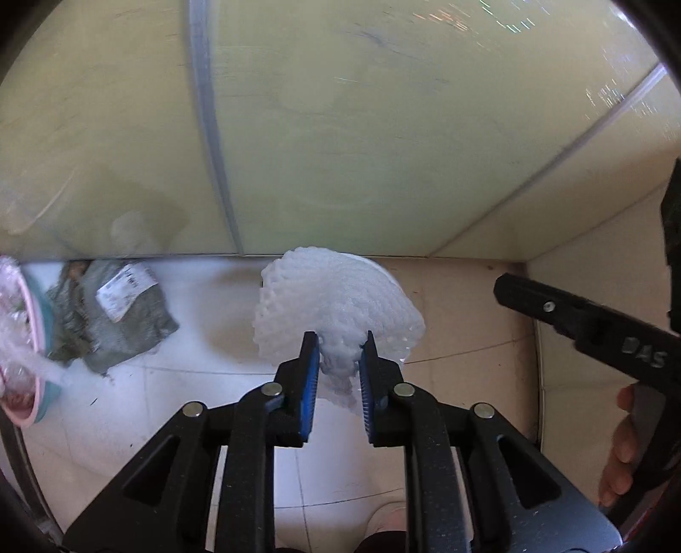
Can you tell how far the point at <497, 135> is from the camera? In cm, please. The point at <497, 135> sits about 20.8 cm away.
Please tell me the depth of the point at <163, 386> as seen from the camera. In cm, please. Somewhere near 34.6 cm.
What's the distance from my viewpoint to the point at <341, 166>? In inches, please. Its depth is about 10.3 in.
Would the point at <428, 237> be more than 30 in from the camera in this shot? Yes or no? No.
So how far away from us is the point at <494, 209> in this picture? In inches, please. 14.2 in from the camera.
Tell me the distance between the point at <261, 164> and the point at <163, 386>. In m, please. About 0.396 m apart.
